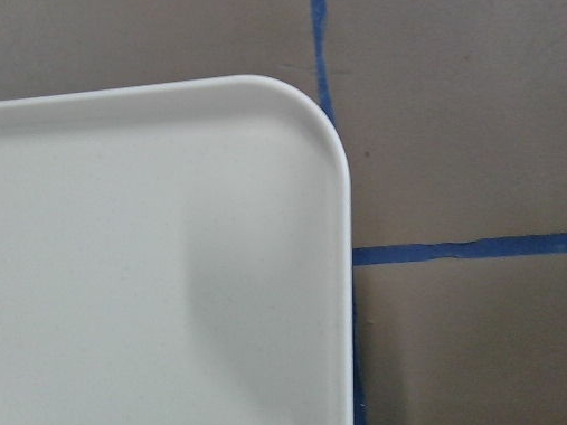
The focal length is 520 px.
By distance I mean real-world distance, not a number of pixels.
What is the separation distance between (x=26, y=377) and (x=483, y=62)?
266mm

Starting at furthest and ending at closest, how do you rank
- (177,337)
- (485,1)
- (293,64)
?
(293,64), (485,1), (177,337)

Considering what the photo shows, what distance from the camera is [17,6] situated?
415mm

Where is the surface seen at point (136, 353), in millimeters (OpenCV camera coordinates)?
(-58, 56, 209)

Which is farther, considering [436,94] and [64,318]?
[436,94]

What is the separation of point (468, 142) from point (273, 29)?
0.455 feet

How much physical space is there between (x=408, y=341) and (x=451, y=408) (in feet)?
0.134

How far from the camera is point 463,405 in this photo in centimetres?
27.6

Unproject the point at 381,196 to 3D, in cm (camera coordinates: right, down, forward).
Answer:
(5.6, -0.9, 29.3)

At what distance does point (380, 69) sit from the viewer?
29.3cm

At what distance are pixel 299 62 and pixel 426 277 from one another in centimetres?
14.9

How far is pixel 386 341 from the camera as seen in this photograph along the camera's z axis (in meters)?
0.293

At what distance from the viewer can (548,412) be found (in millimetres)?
260

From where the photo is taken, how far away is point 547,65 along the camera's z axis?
25.8cm

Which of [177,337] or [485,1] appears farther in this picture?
[485,1]

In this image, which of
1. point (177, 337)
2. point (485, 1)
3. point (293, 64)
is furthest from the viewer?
point (293, 64)

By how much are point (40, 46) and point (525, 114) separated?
35.3 cm

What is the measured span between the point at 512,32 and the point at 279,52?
0.135 metres

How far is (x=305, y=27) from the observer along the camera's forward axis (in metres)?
0.312

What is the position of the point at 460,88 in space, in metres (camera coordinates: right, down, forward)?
(0.096, -0.067, 0.275)

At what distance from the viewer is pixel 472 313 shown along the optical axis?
27.4 centimetres

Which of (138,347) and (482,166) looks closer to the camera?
(138,347)

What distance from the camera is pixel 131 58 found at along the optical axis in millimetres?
368
